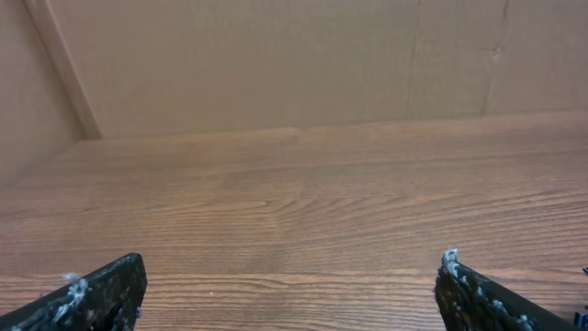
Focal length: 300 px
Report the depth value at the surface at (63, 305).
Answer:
The camera sees the surface at (63, 305) at a depth of 6.2 centimeters.
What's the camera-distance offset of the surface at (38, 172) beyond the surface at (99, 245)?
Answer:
Taking the surface at (99, 245) as the reference, the surface at (38, 172) is farther away by 19.1 centimeters.
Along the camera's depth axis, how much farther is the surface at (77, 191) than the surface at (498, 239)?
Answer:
The additional distance from the camera to the surface at (77, 191), beyond the surface at (498, 239), is 17.2 centimeters.
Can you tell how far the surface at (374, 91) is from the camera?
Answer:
From the viewpoint of this photo, the surface at (374, 91) is 58.3 centimeters away.
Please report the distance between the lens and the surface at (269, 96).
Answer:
The surface at (269, 96) is at a depth of 60.3 centimeters.
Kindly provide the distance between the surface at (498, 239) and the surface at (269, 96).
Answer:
A straight line from the surface at (498, 239) to the surface at (269, 96) would be 45.0 centimeters long.
